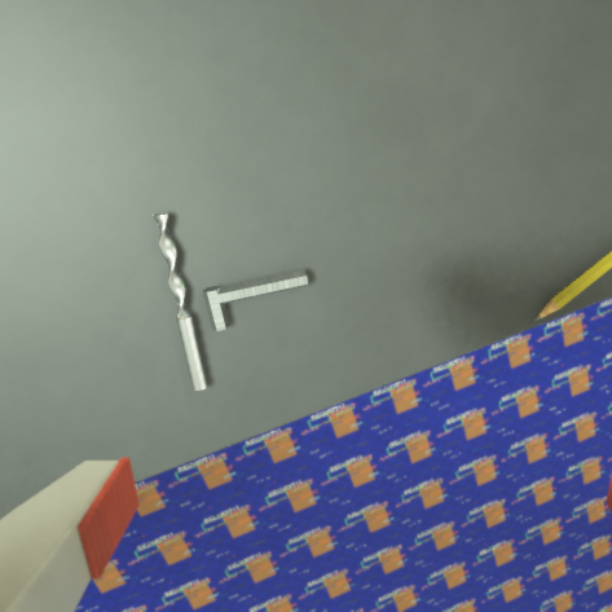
How far does the camera sit from the drill bit near [183, 309]?
(A) 5.8 in
(B) 3.0 in
(C) 11.4 in
(C) 11.4 in
Compute the left/right, up/down and forward/back components of the move to the point at [487, 105], in the hand frame.
(A) left by 2.5 in; up by 2.3 in; forward by 9.2 in
(B) right by 2.5 in; down by 2.3 in; forward by 9.2 in
(C) right by 2.5 in; up by 2.3 in; forward by 9.2 in
(D) left by 2.5 in; down by 2.3 in; forward by 9.2 in
(C) right by 2.5 in; up by 2.3 in; forward by 9.2 in
How far left or right should I steer the arm to line up with the drill bit near [183, 309]?
(A) left by 4.0 in
(B) right by 4.0 in
(A) left by 4.0 in
Looking at this frame, should the TCP go left to align with the hex key near [247, 291]?
(A) No
(B) Yes
(B) Yes
How far forward must the end effector still travel before its fingertips draw level with the hex key near [247, 291]?
(A) 7.2 in
(B) 15.5 in
(A) 7.2 in
Camera distance of the point at [369, 243]?
(A) 47.1 in
(B) 12.4 in
(C) 24.1 in
(D) 92.0 in
(B) 12.4 in
